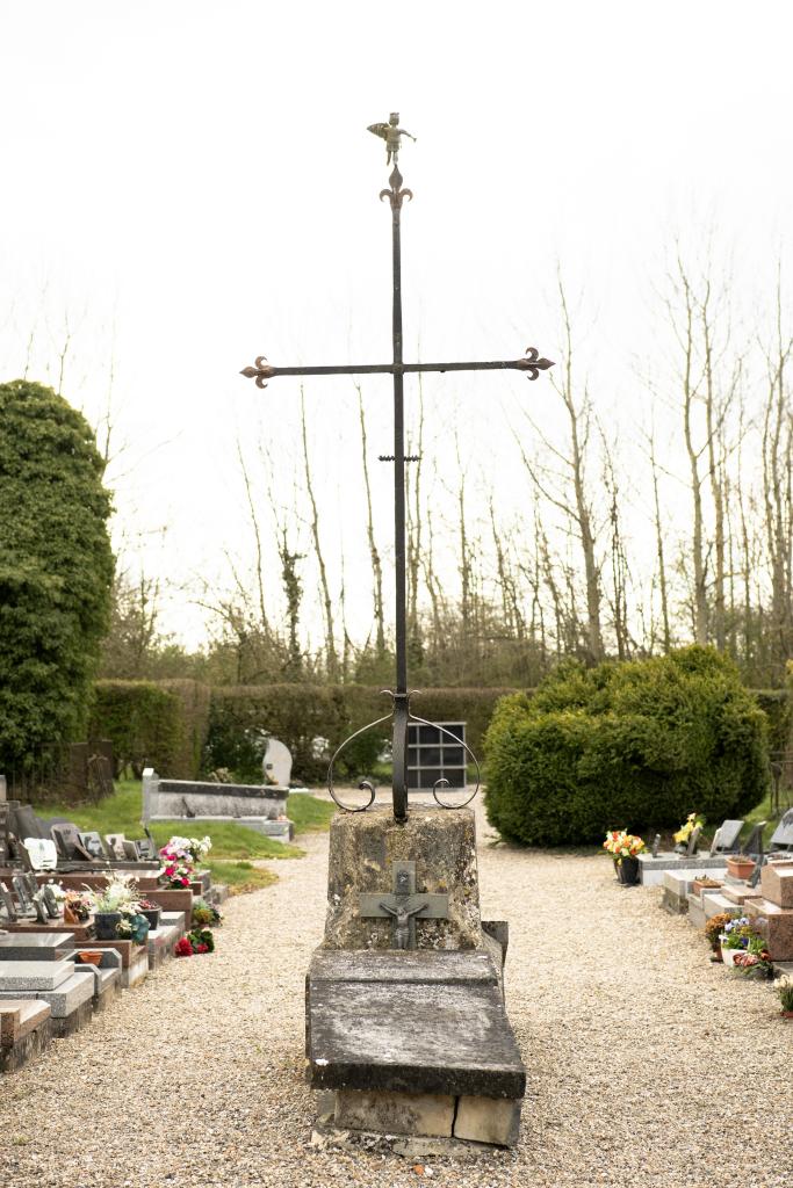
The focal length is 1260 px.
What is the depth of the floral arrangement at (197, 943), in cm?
1064.8
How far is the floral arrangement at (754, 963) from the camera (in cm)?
916.4
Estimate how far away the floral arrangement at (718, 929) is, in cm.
1017.2
